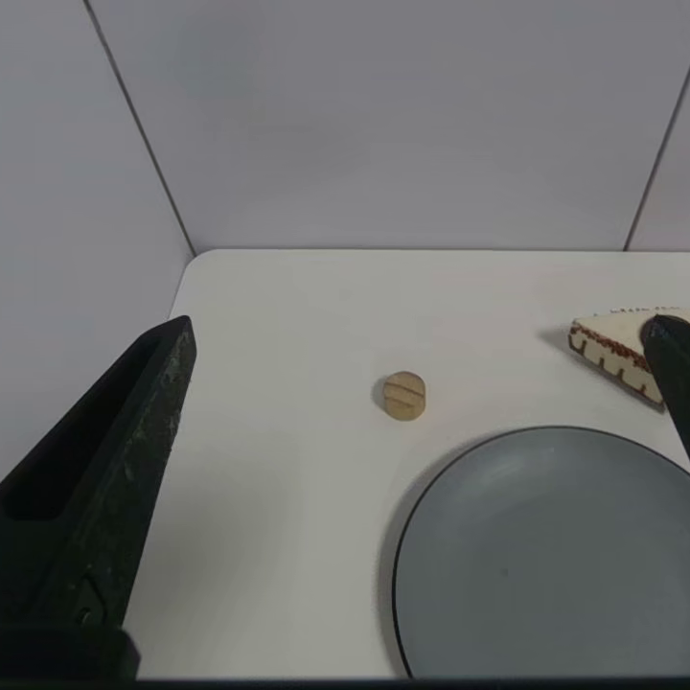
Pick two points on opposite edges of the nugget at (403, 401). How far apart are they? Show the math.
Physical size ≈ 3.6 cm
Opposite edges: (403, 372), (403, 420)
Apparent size = 420 - 372 = 48 px
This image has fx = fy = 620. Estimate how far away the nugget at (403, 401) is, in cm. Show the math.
Distance from the camera = focal length · physical size / apparent size = 620 · 3.6 / 48 = 46.5 cm
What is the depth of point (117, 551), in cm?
8.2
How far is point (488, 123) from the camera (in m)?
0.469
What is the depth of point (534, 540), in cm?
40.1
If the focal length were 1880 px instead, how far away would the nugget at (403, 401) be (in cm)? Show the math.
Distance from the camera = focal length · physical size / apparent size = 1880 · 3.6 / 48 = 141.0 cm
